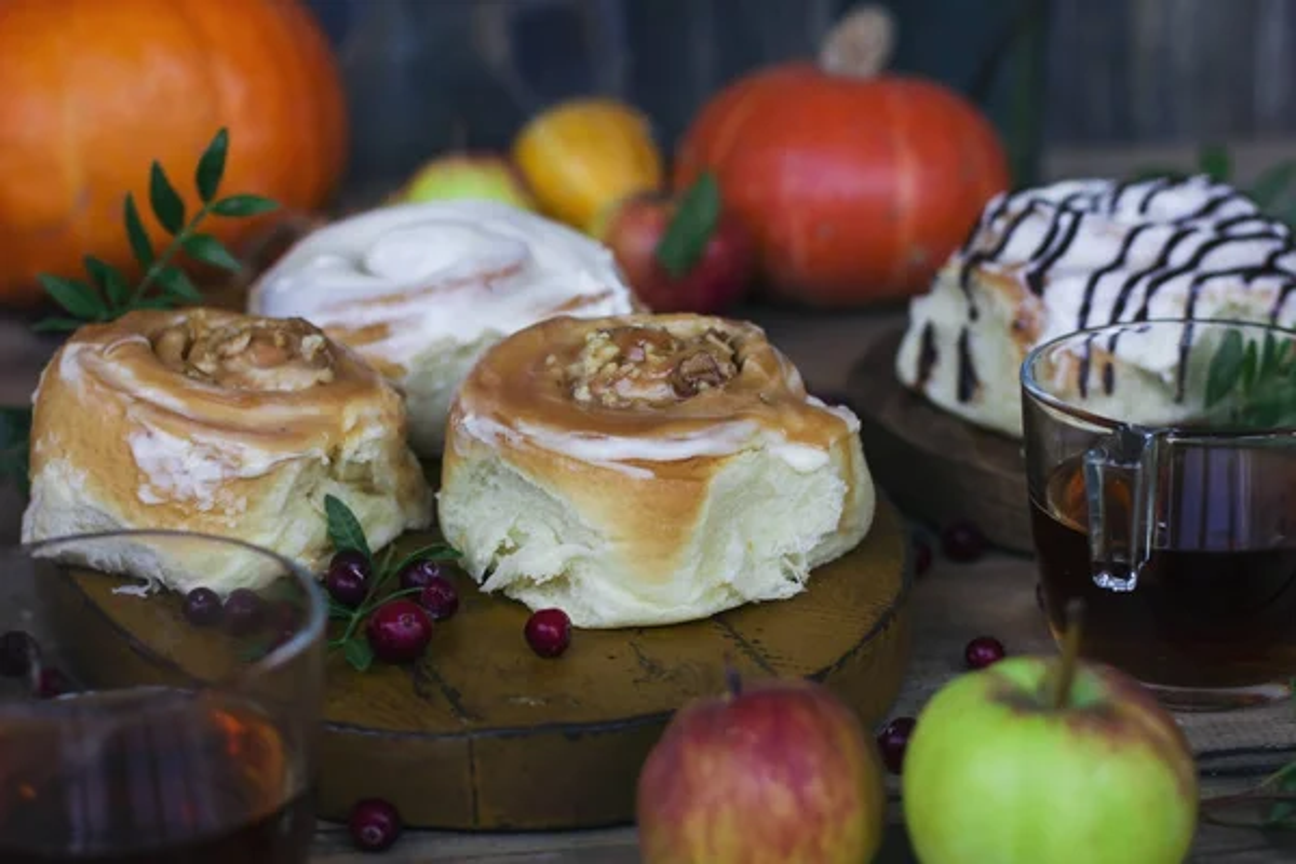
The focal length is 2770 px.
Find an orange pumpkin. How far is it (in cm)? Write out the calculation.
Pixel: (847, 176)
Opposite edges: (683, 150), (1003, 189)
Size in the image = √((1003 − 683)² + (189 − 150)²) = 322 px
Actual size ≈ 12.7 cm
Distance = focal length × actual size / size in the image = 2770 × 12.7 / 322 = 109.3 cm
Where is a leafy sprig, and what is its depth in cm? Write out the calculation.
Pixel: (152, 260)
Opposite edges: (42, 331), (258, 195)
Size in the image = √((258 − 42)² + (331 − 195)²) = 255 px
Actual size ≈ 8.2 cm
Distance = focal length × actual size / size in the image = 2770 × 8.2 / 255 = 89.1 cm
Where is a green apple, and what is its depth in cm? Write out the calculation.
Pixel: (467, 182)
Opposite edges: (409, 182), (525, 186)
Size in the image = √((525 − 409)² + (186 − 182)²) = 116 px
Actual size ≈ 4.8 cm
Distance = focal length × actual size / size in the image = 2770 × 4.8 / 116 = 114.6 cm
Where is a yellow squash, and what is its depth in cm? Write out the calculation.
Pixel: (588, 158)
Opposite edges: (519, 167), (657, 150)
Size in the image = √((657 − 519)² + (167 − 150)²) = 139 px
Actual size ≈ 5.8 cm
Distance = focal length × actual size / size in the image = 2770 × 5.8 / 139 = 115.6 cm
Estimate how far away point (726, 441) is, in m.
0.789
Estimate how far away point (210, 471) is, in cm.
79.3
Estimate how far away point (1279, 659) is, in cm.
79.0
